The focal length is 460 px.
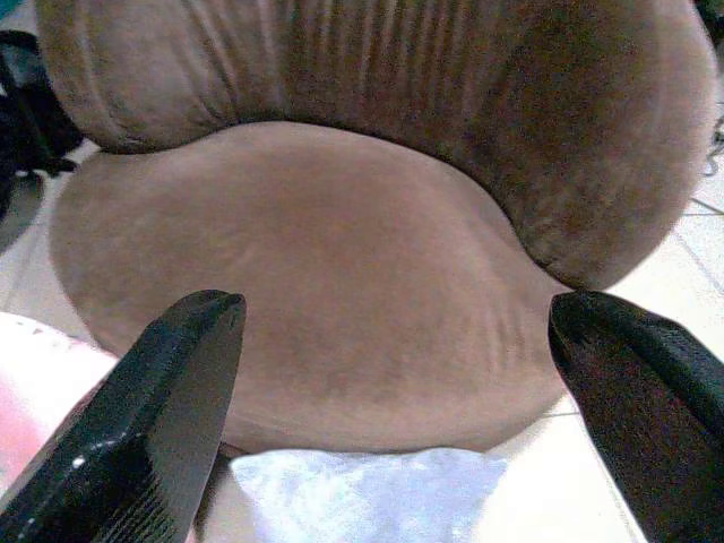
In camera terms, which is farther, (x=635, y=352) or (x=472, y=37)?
(x=472, y=37)

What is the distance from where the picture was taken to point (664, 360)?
2.71 inches

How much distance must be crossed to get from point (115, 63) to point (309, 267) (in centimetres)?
37.8

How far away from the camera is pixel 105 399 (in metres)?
0.062

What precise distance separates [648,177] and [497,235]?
0.678 feet

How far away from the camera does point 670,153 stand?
483 millimetres

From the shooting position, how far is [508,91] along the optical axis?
0.636 m

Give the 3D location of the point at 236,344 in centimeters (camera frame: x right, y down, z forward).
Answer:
(-2.7, 1.7, 10.1)

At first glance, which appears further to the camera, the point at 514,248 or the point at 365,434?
the point at 514,248

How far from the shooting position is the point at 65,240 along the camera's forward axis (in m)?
0.574

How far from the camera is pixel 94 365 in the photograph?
1.601 ft

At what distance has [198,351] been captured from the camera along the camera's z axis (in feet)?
0.243

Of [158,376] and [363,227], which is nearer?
[158,376]

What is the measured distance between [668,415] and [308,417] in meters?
0.436

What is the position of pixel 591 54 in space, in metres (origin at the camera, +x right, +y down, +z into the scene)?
(0.276, -0.255, 0.543)

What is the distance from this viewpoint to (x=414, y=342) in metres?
0.509

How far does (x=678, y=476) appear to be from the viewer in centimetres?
6.7

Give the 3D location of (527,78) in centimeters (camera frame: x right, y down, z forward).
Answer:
(22.5, -25.3, 61.0)

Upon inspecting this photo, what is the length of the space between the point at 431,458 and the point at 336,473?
10.0 centimetres

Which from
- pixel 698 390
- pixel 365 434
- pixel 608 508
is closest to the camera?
pixel 698 390

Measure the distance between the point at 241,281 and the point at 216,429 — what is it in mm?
446

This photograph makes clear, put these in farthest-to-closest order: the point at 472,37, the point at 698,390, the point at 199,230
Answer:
the point at 472,37
the point at 199,230
the point at 698,390

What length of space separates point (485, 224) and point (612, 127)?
0.681 feet
